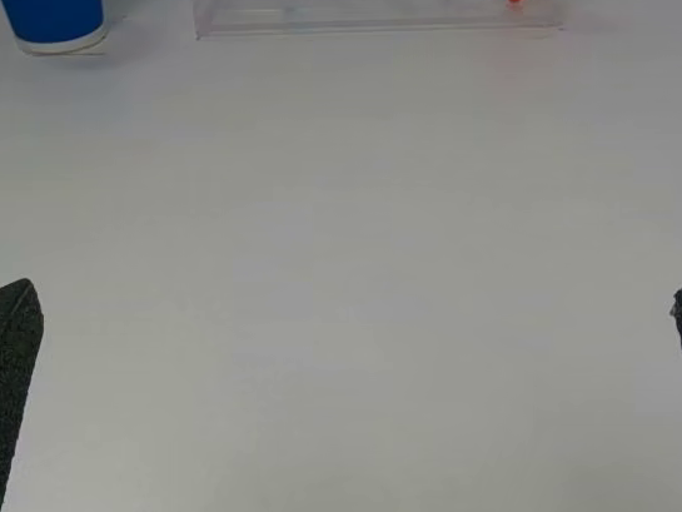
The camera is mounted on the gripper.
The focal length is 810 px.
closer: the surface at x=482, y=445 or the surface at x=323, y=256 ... the surface at x=482, y=445
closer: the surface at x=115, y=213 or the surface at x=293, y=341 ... the surface at x=293, y=341
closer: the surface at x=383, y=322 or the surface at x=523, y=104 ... the surface at x=383, y=322
